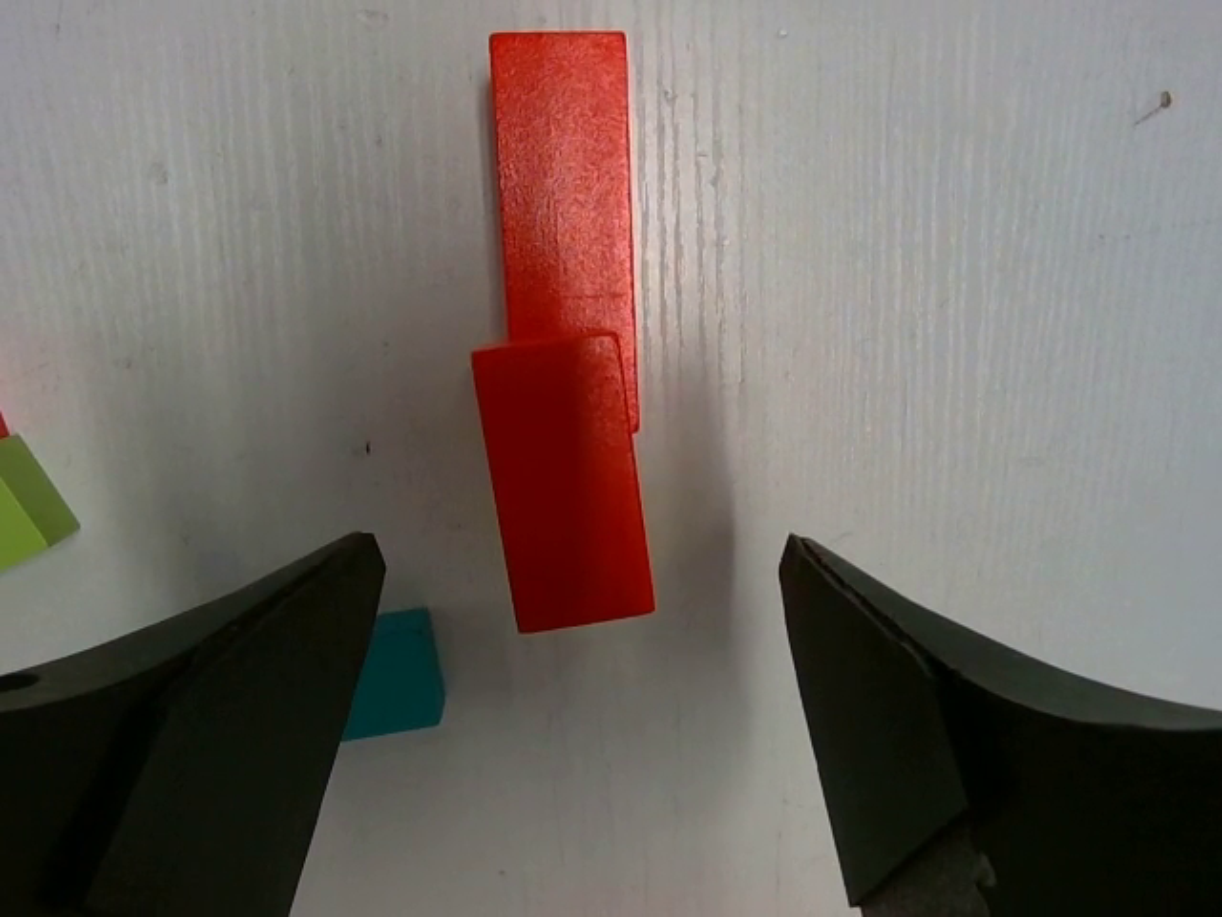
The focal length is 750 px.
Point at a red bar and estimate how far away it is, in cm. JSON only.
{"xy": [558, 81], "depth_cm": 13.6}
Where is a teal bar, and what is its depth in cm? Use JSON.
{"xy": [401, 688], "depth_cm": 17.1}
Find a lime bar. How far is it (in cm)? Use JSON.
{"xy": [35, 516], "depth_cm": 15.6}
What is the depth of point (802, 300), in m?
0.173
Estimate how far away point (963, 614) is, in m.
0.194
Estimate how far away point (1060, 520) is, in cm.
19.1
